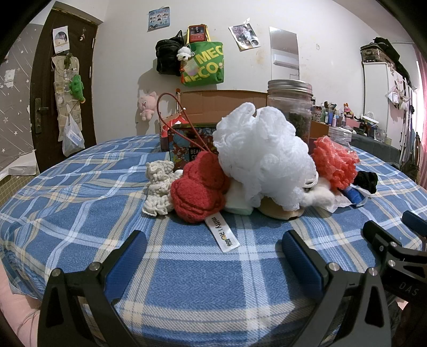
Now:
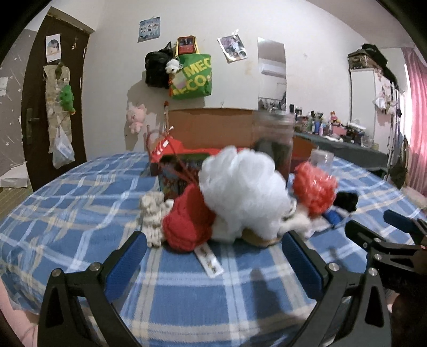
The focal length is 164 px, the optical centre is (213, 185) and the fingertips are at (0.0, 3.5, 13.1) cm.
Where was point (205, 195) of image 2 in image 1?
[220, 154]
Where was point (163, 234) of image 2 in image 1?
[170, 202]
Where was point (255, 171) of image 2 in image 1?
[277, 126]
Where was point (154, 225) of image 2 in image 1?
[161, 192]
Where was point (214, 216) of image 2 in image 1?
[229, 183]
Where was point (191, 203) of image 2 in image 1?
[204, 168]
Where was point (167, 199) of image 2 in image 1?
[177, 169]
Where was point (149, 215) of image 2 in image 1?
[156, 181]
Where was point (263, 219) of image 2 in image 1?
[285, 184]
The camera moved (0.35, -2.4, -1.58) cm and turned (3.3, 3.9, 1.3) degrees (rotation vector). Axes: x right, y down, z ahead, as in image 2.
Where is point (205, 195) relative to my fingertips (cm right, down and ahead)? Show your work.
Match in image 1: (220, 154)
Lens distortion: small
Without the rotation = (220, 154) rotated by (-3.3, -3.9, -1.3) degrees = (208, 164)
Parallax in y = 164 - 195 = -31 px
Pixels from centre = 164 - 185 = -21 px
Depth = (focal length * move down - pixels from centre * move ahead) / parallax = (164 * (-2.4) - (-21) * (-1.58)) / (-31) = (-393.6 - 33.18) / (-31) = -426.78 / (-31) = 13.8 cm
Right of the camera = (x - centre x) * depth / focal length = (205 - 213) * 13.8 / 164 = -0.7 cm
Down from the camera = (y - centre y) * depth / focal length = (195 - 185) * 13.8 / 164 = 0.8 cm
Offset = (right, down, depth) - fingertips = (-0.7, 0.8, 13.8) - (0.0, 3.5, 13.1) = (-0.7, -2.7, 0.7) cm
Would the fingertips close on that exact spot? no
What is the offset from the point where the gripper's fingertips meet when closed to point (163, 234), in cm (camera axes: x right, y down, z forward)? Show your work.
Match in image 1: (170, 202)
Lens distortion: too large to triangulate
Estimated depth: about 14.6 cm
Right of the camera: about -4.8 cm
Down from the camera: about 4.7 cm
Offset = (right, down, depth) - fingertips = (-4.8, 4.7, 14.6) - (0.0, 3.5, 13.1) = (-4.8, 1.2, 1.5) cm
Would the fingertips close on that exact spot? maybe
